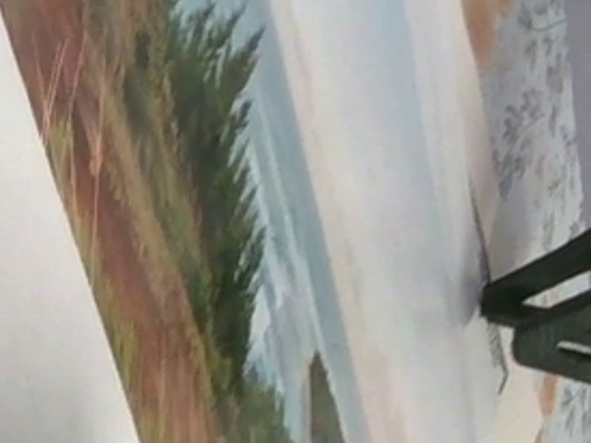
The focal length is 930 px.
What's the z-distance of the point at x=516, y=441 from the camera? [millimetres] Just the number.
430
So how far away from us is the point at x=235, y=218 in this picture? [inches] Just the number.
8
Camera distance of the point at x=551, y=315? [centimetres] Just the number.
35
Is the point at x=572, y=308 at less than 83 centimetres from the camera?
Yes.
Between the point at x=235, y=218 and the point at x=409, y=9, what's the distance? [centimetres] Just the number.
14
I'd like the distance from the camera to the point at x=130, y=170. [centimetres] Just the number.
16
